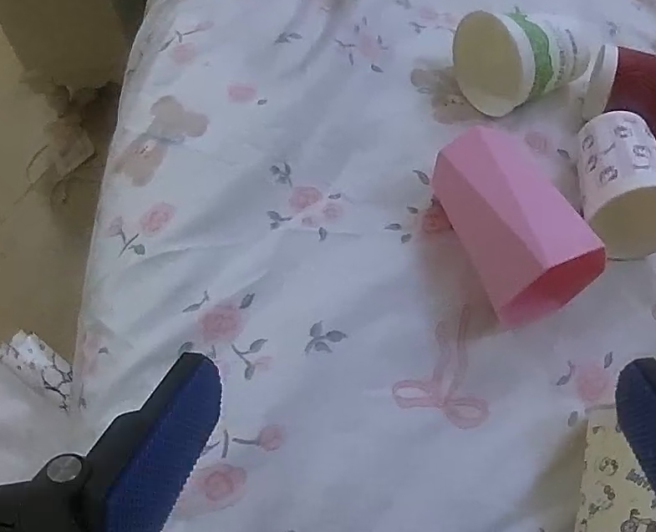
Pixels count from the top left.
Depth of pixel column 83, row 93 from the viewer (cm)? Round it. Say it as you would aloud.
Ninety-five centimetres.
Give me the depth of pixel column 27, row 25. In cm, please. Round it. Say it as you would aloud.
Seventy-two centimetres.
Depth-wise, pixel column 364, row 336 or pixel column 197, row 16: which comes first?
Pixel column 364, row 336.
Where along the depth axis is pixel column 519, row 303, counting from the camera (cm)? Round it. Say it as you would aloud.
Twenty-three centimetres.
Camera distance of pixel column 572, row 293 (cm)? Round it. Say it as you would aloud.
Twenty-five centimetres.
